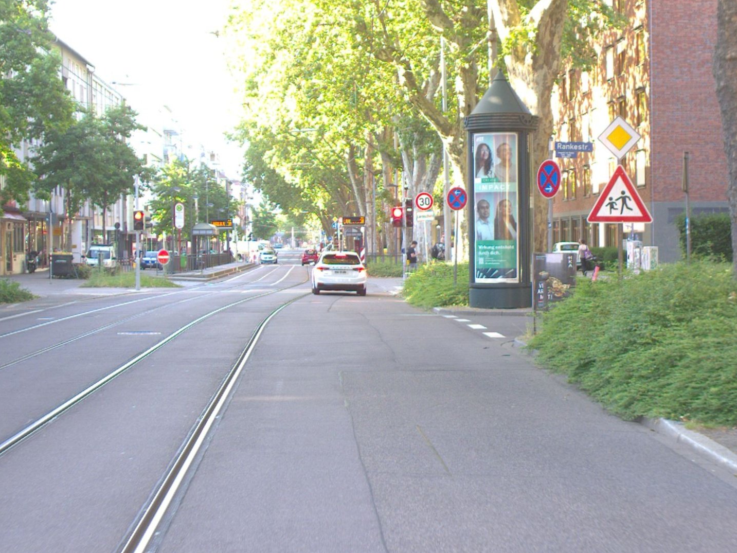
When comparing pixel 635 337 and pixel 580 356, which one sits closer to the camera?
pixel 635 337

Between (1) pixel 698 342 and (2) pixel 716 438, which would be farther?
(1) pixel 698 342

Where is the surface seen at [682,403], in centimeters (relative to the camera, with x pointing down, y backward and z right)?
(109, -1527, 271)

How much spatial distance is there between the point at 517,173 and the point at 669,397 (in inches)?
960

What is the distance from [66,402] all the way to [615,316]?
644cm

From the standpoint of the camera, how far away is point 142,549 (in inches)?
352

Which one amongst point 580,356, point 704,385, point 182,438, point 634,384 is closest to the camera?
point 182,438

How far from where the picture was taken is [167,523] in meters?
9.53

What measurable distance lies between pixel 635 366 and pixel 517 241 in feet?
75.9

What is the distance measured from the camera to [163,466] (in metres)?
12.0

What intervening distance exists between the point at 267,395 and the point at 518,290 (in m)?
22.6

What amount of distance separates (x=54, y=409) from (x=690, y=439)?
5.91 metres

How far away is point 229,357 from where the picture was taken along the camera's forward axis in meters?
23.8

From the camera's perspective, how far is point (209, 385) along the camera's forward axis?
62.6 ft

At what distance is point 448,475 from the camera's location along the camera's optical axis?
39.0 ft

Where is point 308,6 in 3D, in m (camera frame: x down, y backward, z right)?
(-7.40, -48.57, -1.64)

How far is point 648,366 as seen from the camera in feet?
53.7

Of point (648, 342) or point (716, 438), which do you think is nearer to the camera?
point (716, 438)

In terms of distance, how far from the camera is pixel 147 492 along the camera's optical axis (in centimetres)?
1081

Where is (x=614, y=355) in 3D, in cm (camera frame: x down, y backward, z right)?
(79, -1782, 248)

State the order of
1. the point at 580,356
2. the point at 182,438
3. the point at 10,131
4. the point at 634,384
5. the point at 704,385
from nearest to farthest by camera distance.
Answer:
the point at 182,438 < the point at 704,385 < the point at 634,384 < the point at 580,356 < the point at 10,131

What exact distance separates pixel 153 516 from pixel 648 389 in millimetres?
7219

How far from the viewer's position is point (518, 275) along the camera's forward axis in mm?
39896
